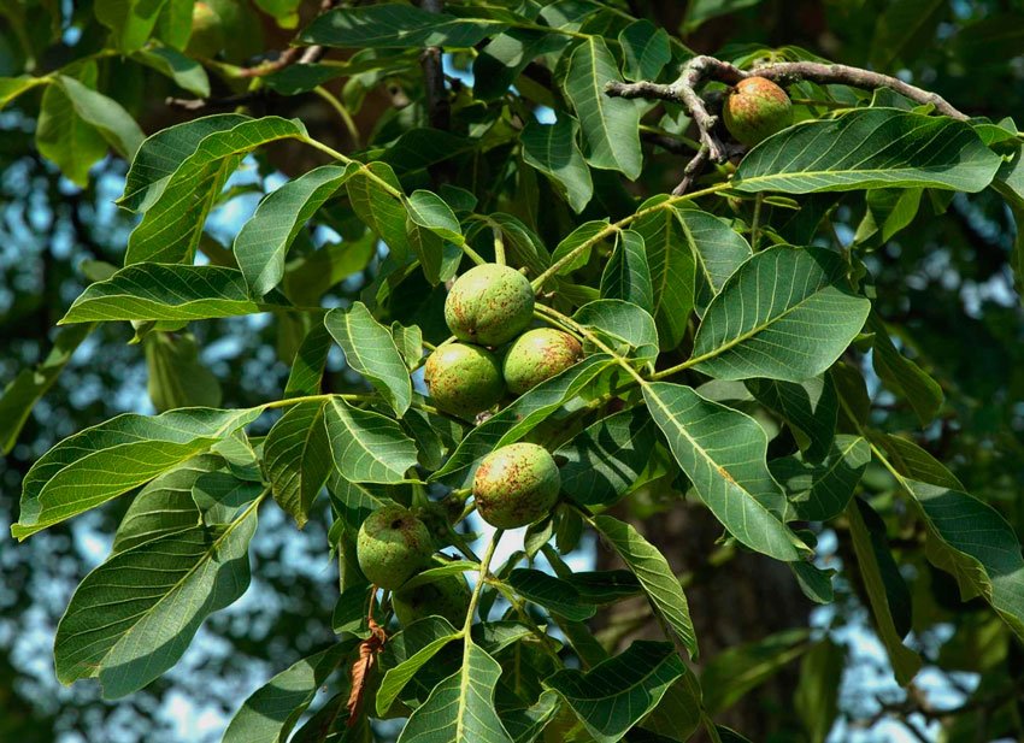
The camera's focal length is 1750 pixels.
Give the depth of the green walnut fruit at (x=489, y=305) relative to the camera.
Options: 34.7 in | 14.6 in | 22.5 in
34.7 in
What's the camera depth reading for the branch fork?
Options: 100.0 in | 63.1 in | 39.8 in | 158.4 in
39.8 in
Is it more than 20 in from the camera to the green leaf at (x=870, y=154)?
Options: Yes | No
Yes
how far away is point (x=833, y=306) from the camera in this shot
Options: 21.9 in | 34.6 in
34.6 in
